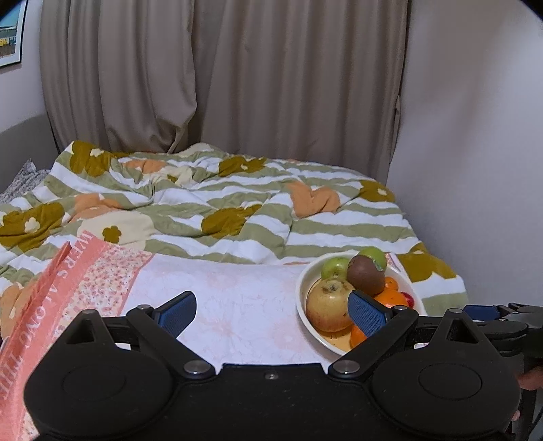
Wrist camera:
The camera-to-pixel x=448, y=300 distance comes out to 0.511 meters.
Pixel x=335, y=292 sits 0.305 meters from the camera.
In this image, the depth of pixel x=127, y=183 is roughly 0.906 meters.
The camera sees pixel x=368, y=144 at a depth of 1.383 meters.
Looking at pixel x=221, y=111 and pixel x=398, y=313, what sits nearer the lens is pixel x=398, y=313.
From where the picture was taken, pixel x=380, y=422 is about 0.040 meters away.
